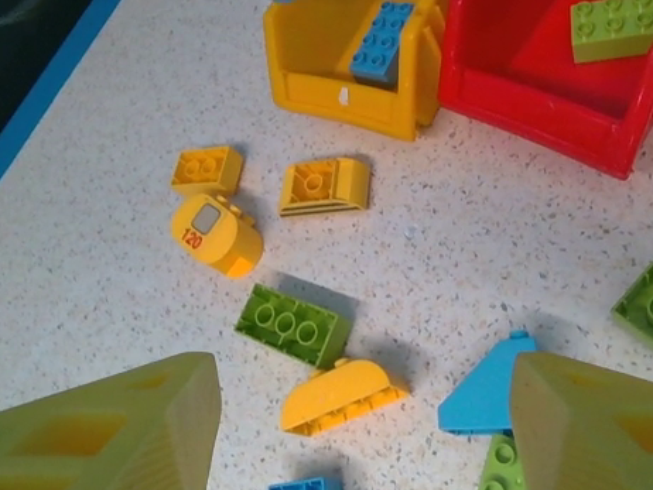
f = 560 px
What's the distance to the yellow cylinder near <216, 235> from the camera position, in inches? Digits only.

14.2

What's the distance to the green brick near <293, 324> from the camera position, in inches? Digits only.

12.5

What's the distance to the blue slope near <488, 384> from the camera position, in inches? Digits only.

9.9

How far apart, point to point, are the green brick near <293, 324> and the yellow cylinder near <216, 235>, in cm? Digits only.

8.4

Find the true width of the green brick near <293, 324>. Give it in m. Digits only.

0.030

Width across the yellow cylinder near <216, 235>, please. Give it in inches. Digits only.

1.6

